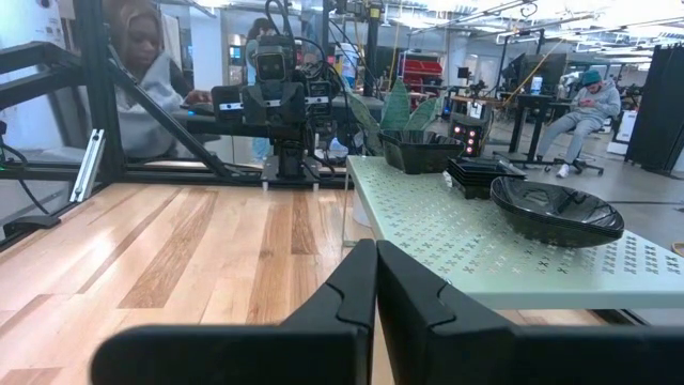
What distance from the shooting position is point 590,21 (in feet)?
13.216

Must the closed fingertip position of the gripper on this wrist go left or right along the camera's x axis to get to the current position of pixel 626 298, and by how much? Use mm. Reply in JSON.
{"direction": "right", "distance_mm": 158}

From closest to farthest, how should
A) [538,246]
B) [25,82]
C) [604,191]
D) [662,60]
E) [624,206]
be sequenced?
[538,246]
[25,82]
[624,206]
[604,191]
[662,60]

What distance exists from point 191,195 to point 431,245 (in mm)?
555

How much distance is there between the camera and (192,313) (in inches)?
14.09

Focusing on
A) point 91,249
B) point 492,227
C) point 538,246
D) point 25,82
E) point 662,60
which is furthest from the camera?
point 662,60

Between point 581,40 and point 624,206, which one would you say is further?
point 581,40

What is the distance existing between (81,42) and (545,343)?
2.682ft

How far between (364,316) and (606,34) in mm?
5471

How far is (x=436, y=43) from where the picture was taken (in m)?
4.285

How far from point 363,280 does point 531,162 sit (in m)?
5.388

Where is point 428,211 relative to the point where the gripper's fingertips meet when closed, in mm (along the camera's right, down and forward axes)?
(65, -4, 200)

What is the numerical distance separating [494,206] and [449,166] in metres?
0.072

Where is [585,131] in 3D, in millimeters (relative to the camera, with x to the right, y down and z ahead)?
(3003, -789, 4267)

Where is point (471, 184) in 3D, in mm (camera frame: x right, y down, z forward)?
(125, -10, 334)

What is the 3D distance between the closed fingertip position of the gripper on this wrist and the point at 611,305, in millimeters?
183

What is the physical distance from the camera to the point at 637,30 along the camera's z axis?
4.073 m

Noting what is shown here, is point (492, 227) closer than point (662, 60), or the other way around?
point (492, 227)

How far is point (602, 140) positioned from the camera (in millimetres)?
5149

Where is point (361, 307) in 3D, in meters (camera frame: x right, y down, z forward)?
(0.004, 0.021, 0.065)

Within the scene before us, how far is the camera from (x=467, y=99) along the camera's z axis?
4304 millimetres

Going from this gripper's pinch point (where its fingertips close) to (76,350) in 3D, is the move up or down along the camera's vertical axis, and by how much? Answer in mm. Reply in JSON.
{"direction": "down", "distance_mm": 118}

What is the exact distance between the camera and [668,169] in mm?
4509

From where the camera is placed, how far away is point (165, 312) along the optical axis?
0.356 m

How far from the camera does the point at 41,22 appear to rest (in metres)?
2.998

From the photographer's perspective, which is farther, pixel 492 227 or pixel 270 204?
pixel 270 204

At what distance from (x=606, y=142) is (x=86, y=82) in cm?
632.7
